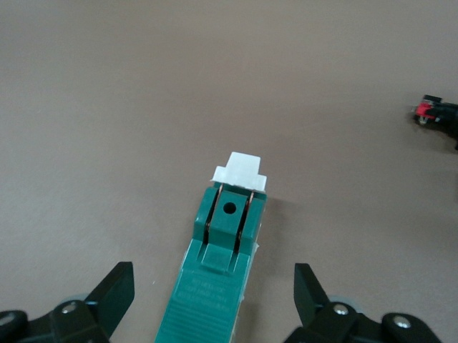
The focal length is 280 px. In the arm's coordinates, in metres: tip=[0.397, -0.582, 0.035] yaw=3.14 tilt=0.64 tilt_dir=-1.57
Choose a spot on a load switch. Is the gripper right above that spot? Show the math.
Load switch: at (218, 279)
Going straight down, the gripper lands at: (215, 284)
Gap right in the image ≈ 0.002 m
Gap up in the image ≈ 0.003 m
Image right, in the arm's axes = (cos(yaw), sin(yaw)) = (cos(3.14), sin(3.14)) = (-1.000, 0.002)
Image up, in the arm's axes = (-sin(yaw), cos(yaw)) = (-0.002, -1.000)
Move = gap right · image right + gap up · image up = 0.002 · (-1.000, 0.002) + 0.003 · (-0.002, -1.000) = (-0.002, -0.003) m
New position = tip + move = (0.397, -0.582) + (-0.002, -0.003) = (0.395, -0.585) m
Distance to move = √((-0.002)² + (-0.003)²) = 0.004 m
Lined up (within 0.02 m)? 0.004 < 0.02, so yes
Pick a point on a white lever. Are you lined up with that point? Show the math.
White lever: at (240, 171)
Going straight down, the gripper lands at: (215, 284)
Gap right in the image ≈ 0.018 m
Gap up in the image ≈ 0.075 m
Image right, in the arm's axes = (cos(yaw), sin(yaw)) = (cos(3.14), sin(3.14)) = (-1.000, 0.002)
Image up, in the arm's axes = (-sin(yaw), cos(yaw)) = (-0.002, -1.000)
Move = gap right · image right + gap up · image up = 0.018 · (-1.000, 0.002) + 0.075 · (-0.002, -1.000) = (-0.018, -0.075) m
New position = tip + move = (0.397, -0.582) + (-0.018, -0.075) = (0.379, -0.657) m
Distance to move = √((-0.018)² + (-0.075)²) = 0.077 m
Lined up (within 0.02 m)? 0.077 ≥ 0.02, so no
